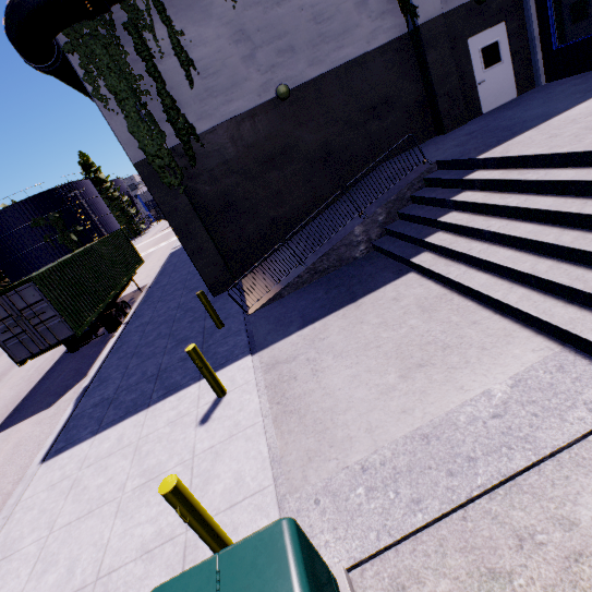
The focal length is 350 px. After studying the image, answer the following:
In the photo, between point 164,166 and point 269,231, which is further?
point 269,231

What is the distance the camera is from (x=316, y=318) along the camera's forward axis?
7915 millimetres

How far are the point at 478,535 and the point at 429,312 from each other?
3698 mm

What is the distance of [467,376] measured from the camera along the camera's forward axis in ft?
15.3

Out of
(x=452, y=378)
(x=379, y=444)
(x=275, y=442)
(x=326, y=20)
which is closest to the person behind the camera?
(x=379, y=444)

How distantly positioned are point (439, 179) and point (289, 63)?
6.32 metres

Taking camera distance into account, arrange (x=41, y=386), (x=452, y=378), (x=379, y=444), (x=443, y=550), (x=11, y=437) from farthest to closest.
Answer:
(x=41, y=386) → (x=11, y=437) → (x=452, y=378) → (x=379, y=444) → (x=443, y=550)

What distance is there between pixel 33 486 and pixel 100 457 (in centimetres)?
154

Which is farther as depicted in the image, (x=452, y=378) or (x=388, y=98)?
(x=388, y=98)

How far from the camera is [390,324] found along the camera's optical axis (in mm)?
6479

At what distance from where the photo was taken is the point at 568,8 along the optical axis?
35.5ft

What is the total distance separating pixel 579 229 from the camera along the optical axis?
5.19 m

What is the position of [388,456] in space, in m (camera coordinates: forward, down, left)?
(4.18, 1.91, -1.11)

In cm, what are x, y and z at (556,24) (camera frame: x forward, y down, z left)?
(1135, -896, -859)

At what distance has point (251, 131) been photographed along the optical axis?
37.7 feet

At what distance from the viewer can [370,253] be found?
32.5 ft

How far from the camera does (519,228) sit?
5.98 metres

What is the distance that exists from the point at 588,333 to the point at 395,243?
210 inches

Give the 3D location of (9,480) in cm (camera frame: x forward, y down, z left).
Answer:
(812, 423, 660)

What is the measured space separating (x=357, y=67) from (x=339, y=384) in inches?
428

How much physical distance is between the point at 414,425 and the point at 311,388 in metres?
1.94

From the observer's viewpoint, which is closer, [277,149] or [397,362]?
[397,362]

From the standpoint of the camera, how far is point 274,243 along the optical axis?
42.2 ft
